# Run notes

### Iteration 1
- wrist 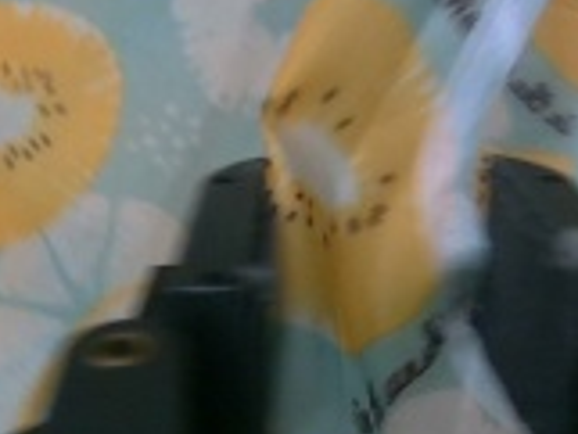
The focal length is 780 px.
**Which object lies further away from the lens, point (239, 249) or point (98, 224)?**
point (98, 224)

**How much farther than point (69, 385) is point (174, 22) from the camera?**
approx. 85mm

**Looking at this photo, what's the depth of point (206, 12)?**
approx. 153mm


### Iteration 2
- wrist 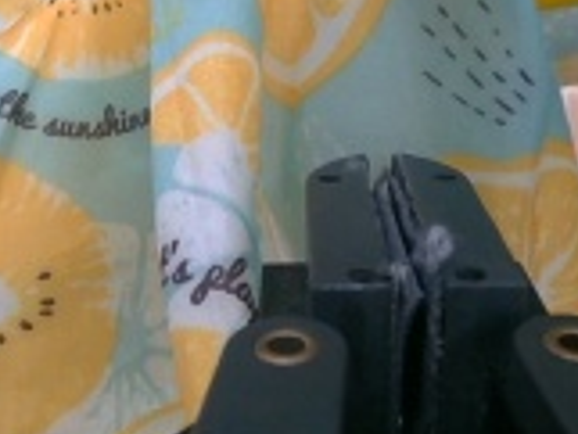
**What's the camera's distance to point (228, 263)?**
approx. 97mm

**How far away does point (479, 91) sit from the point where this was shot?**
approx. 111mm

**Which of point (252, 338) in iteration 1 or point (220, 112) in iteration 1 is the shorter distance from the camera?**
point (252, 338) in iteration 1

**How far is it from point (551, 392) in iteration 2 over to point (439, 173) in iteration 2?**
approx. 43mm

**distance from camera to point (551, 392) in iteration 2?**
approx. 63mm

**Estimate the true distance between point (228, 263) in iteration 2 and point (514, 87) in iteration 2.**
approx. 48mm

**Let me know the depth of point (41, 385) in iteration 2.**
approx. 144mm

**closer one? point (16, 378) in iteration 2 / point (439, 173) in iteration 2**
point (439, 173) in iteration 2

